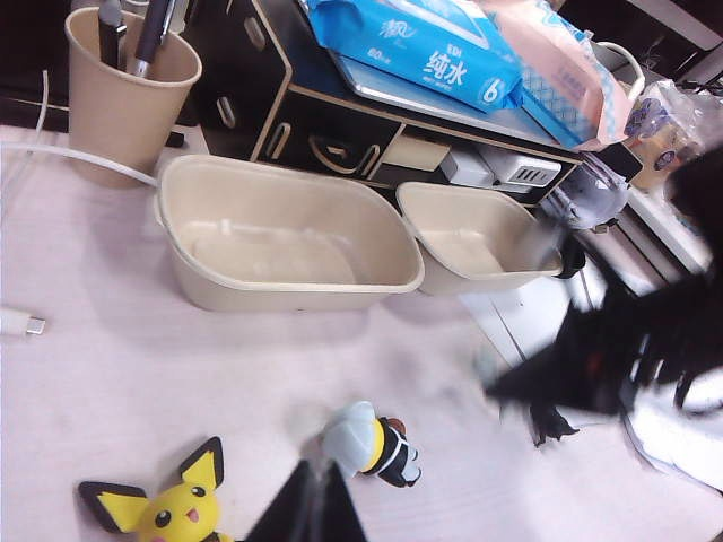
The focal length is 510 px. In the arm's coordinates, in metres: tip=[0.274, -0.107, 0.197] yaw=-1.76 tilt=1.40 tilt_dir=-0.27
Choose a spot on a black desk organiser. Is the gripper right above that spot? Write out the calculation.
Black desk organiser: pixel (329, 125)
Going straight down, the gripper lands: below the image
Error right in the image ≈ 0.007 m
Error up in the image ≈ 0.301 m
Image right, in the arm's axes = (cos(yaw), sin(yaw)) = (cos(-1.76), sin(-1.76)) = (-0.188, -0.982)
Image up, in the arm's axes = (-sin(yaw), cos(yaw)) = (0.982, -0.188)
Move = error right × image right + error up × image up = 0.007 × (-0.188, -0.982) + 0.301 × (0.982, -0.188) = (0.294, -0.063) m
New position = tip + move = (0.274, -0.107) + (0.294, -0.063) = (0.568, -0.170) m
Length of the move = √(0.294² + (-0.063)²) = 0.301 m
Lined up (within 0.02 m)? 0.301 ≥ 0.02, so no
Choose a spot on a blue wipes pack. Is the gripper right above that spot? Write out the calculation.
Blue wipes pack: pixel (424, 51)
Going straight down, the gripper lands: below the image
Error right in the image ≈ 0.051 m
Error up in the image ≈ 0.354 m
Image right, in the arm's axes = (cos(yaw), sin(yaw)) = (cos(-1.76), sin(-1.76)) = (-0.188, -0.982)
Image up, in the arm's axes = (-sin(yaw), cos(yaw)) = (0.982, -0.188)
Move = error right × image right + error up × image up = 0.051 × (-0.188, -0.982) + 0.354 × (0.982, -0.188) = (0.338, -0.117) m
New position = tip + move = (0.274, -0.107) + (0.338, -0.117) = (0.612, -0.224) m
Length of the move = √(0.338² + (-0.117)²) = 0.358 m
Lined up (within 0.02 m)? 0.358 ≥ 0.02, so no
